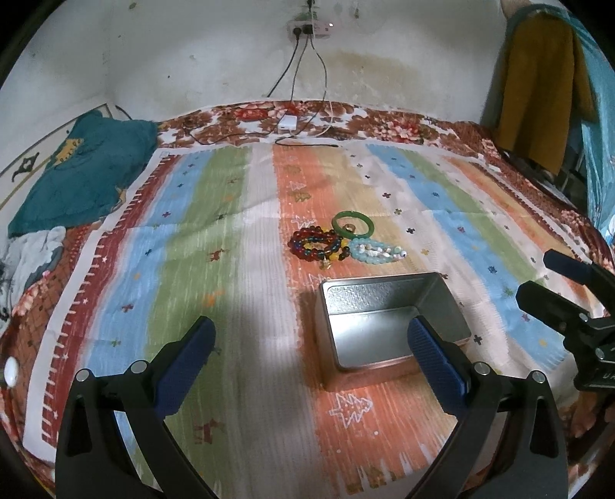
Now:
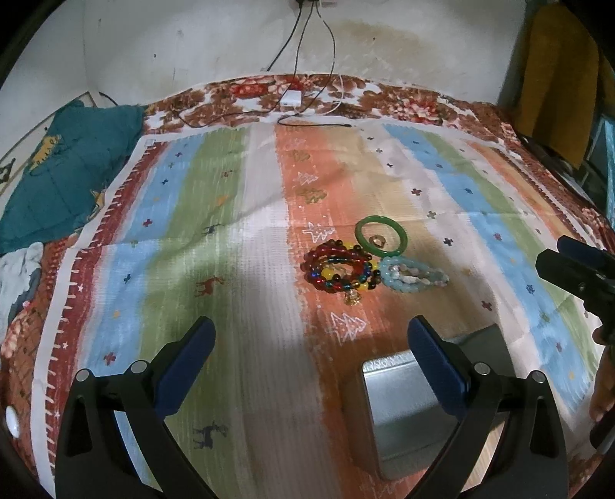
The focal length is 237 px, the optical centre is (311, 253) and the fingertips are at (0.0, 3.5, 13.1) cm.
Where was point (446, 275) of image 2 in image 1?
[404, 251]
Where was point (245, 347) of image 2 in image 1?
[242, 293]
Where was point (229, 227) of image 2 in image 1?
[235, 216]
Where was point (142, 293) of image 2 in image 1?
[161, 261]
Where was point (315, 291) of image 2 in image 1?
[298, 259]
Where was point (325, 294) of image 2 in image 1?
[305, 261]
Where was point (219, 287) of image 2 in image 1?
[225, 255]
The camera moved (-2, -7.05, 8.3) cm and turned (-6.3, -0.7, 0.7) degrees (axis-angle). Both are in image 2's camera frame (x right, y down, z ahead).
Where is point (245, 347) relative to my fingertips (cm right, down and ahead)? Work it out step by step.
In image 1: (242, 293)
Lens distortion: too large to triangulate
Depth: about 20.7 cm
Right of the camera: about -6.3 cm
Down from the camera: about 9.0 cm
Offset = (right, down, depth) - fingertips = (-6.3, 9.0, 20.7) - (0.0, 3.5, 13.1) = (-6.3, 5.5, 7.6) cm
Is that point where the fingertips would close? no
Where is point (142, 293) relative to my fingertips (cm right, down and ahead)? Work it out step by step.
In image 1: (161, 261)
Lens distortion: too large to triangulate
Depth: about 23.2 cm
Right of the camera: about -20.8 cm
Down from the camera: about 4.9 cm
Offset = (right, down, depth) - fingertips = (-20.8, 4.9, 23.2) - (0.0, 3.5, 13.1) = (-20.8, 1.4, 10.1) cm
Is that point where the fingertips would close? no
